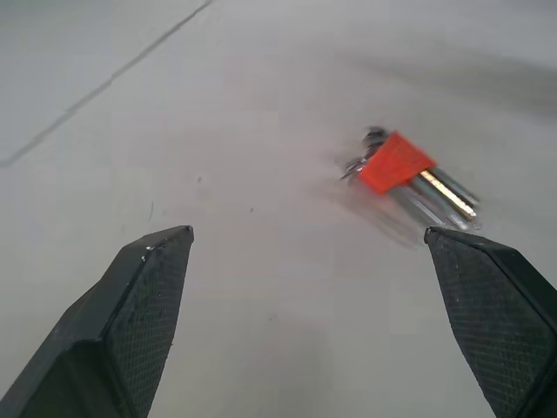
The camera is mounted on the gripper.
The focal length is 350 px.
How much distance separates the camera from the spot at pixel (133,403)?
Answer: roughly 6.3cm
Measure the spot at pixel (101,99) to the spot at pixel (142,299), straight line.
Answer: roughly 16.8cm
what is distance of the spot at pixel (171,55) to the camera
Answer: roughly 22.4cm
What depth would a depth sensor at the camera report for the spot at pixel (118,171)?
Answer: roughly 16.5cm
